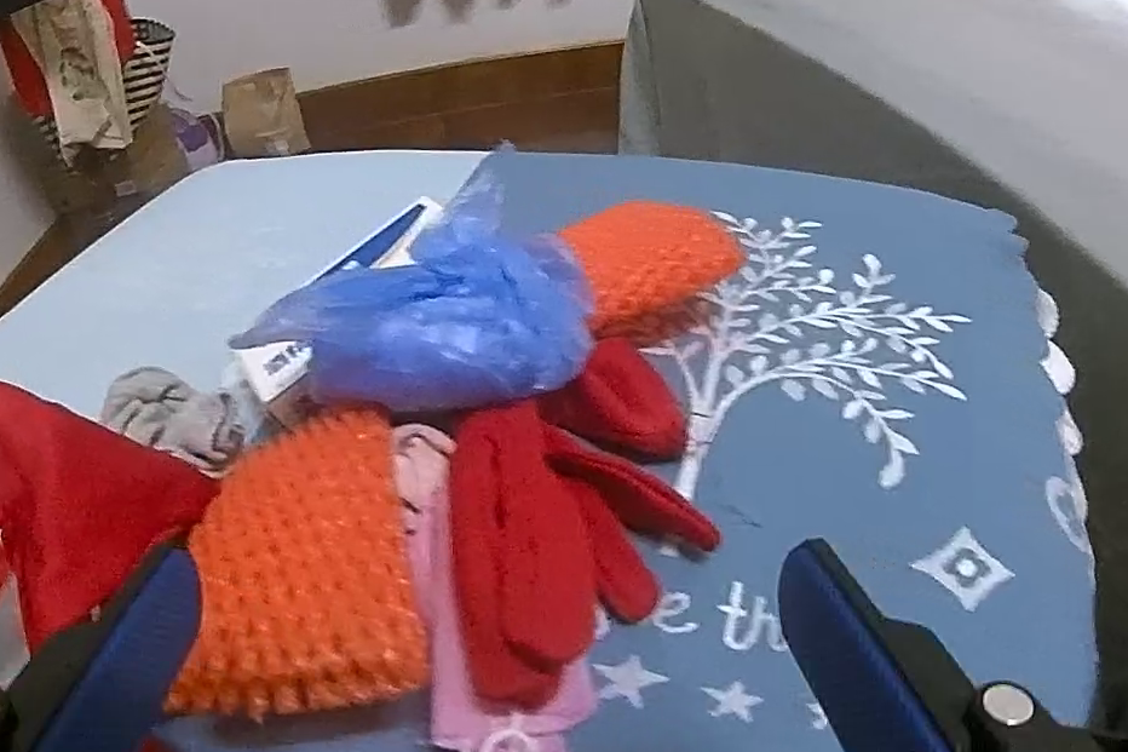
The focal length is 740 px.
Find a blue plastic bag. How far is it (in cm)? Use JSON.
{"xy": [485, 319], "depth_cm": 21.8}
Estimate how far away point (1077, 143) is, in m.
0.521
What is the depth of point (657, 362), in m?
0.290
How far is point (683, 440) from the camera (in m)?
0.245
